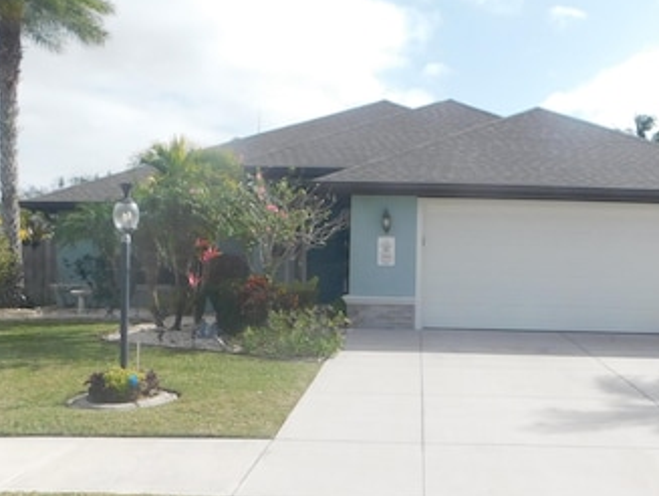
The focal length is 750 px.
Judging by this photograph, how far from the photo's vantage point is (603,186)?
13.1 metres

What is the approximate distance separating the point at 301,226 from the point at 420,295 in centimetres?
275

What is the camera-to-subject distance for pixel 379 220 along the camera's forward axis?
14.2 meters

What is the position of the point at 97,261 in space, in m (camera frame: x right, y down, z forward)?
(-5.02, 0.32, 17.40)

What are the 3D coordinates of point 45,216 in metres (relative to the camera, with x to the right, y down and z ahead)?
(-7.59, -0.79, 21.69)

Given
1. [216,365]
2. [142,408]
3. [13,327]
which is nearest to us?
[142,408]

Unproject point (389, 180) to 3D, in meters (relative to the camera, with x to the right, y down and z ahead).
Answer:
(1.12, -1.22, 13.76)

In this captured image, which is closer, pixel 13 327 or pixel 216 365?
pixel 216 365

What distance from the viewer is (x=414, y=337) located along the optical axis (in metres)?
13.1

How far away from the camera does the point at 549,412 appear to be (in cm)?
777

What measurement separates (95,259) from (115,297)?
1.10 m

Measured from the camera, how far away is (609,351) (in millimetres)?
11773

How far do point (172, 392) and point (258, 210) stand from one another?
4.37 m

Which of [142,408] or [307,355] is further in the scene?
[307,355]

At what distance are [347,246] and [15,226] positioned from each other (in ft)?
24.4

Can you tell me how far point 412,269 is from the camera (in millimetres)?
14160

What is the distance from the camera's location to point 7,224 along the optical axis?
17.8 m

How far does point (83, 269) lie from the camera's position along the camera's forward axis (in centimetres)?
1789

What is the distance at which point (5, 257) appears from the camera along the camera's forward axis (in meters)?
17.3

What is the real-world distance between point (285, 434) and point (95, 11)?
13716 millimetres

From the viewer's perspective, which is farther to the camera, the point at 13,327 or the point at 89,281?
the point at 89,281

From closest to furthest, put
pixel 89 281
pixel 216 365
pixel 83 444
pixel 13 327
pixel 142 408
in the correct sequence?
pixel 83 444
pixel 142 408
pixel 216 365
pixel 13 327
pixel 89 281

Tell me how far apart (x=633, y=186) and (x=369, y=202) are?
15.9 ft
